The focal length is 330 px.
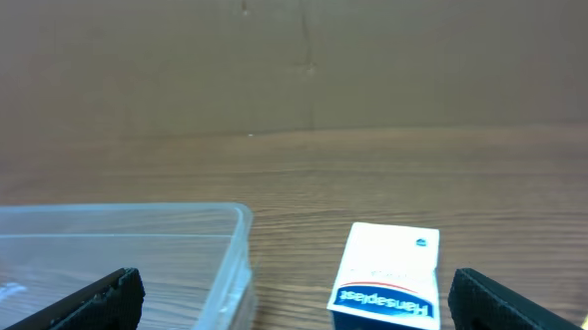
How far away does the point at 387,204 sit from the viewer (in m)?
0.407

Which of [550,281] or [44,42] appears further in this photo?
[44,42]

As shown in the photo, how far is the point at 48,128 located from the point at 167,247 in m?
0.652

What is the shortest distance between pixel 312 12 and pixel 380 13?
4.26 inches

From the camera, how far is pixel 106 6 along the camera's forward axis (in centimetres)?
57.8

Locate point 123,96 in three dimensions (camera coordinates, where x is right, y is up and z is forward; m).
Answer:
(-0.355, 0.143, 0.668)

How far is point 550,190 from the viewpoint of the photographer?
15.43 inches

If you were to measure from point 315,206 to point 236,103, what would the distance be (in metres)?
0.310

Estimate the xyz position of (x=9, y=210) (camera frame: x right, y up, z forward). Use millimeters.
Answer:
(-281, -45, 314)

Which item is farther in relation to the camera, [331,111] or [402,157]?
[331,111]

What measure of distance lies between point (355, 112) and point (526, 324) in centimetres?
56.0

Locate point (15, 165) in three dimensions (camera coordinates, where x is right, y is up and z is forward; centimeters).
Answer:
(-59.0, 0.0, 67.4)

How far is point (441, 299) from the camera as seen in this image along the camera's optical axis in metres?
0.282

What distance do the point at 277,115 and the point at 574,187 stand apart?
0.462 m

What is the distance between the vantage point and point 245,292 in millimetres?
243

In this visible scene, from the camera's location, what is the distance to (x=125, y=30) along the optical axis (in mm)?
595

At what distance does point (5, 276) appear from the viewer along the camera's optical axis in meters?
0.357

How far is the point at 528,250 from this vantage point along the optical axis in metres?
0.316

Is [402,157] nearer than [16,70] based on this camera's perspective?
Yes

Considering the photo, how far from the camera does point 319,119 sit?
0.623 metres

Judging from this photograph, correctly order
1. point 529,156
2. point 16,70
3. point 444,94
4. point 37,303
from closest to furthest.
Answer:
1. point 37,303
2. point 529,156
3. point 444,94
4. point 16,70

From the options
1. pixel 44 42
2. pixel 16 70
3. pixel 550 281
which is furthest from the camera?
pixel 16 70

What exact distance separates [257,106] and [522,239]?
1.542 feet
